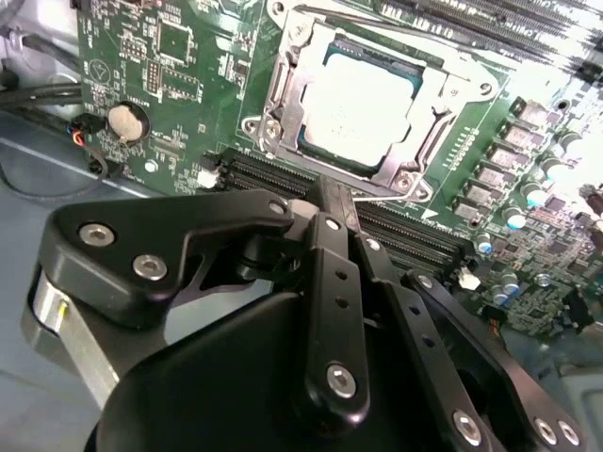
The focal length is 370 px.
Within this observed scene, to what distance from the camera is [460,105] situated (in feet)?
0.53

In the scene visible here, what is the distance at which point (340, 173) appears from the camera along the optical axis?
195 mm

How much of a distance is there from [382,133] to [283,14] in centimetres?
6.7

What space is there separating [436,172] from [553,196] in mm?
56

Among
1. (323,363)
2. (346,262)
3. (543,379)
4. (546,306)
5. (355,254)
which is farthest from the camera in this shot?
(546,306)

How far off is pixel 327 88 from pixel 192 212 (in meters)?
0.10

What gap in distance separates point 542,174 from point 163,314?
0.18 metres

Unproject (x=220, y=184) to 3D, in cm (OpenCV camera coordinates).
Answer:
(-4.3, -2.1, 20.1)

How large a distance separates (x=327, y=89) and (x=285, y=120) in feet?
0.08

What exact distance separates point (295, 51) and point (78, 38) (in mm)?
114

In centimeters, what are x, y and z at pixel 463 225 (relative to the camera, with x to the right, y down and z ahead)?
(8.6, 0.1, 19.6)

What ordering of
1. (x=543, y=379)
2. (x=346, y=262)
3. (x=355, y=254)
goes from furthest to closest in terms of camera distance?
1. (x=543, y=379)
2. (x=355, y=254)
3. (x=346, y=262)

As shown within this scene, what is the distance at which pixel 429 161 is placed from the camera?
177 millimetres

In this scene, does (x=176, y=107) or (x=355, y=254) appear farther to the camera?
(x=176, y=107)

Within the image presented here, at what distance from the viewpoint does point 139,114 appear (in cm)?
19.9

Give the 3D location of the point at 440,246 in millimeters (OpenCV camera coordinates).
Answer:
(77, 13, 204)

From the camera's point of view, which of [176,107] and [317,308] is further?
[176,107]

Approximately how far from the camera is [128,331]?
2.83 inches

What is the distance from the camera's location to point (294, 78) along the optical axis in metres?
0.17

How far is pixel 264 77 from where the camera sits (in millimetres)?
176

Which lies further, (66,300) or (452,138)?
(452,138)

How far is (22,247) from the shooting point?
17.6 cm

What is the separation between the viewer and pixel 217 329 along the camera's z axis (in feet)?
0.24
